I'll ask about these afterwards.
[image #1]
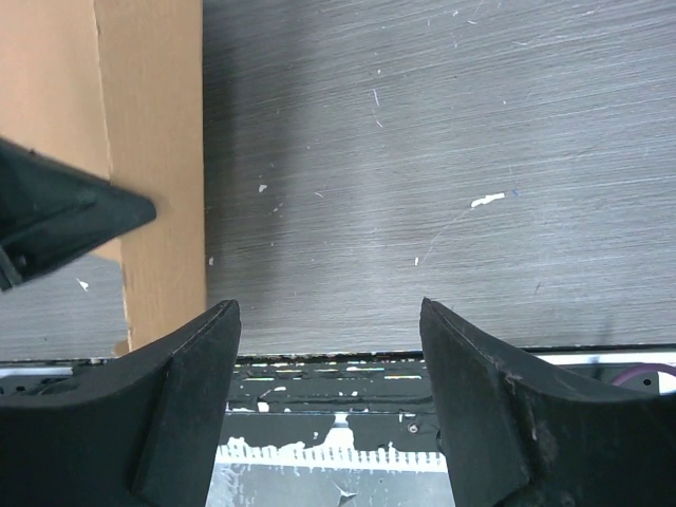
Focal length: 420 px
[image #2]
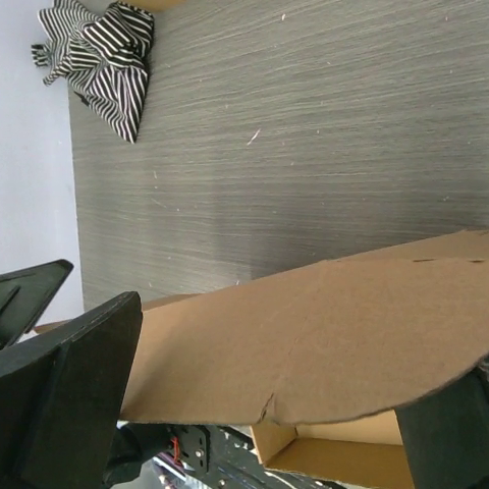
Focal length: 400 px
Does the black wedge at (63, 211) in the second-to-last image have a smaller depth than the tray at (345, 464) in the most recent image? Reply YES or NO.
YES

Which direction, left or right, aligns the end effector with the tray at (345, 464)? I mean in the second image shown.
right

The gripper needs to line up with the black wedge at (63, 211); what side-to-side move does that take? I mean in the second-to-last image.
left: 5.4 inches

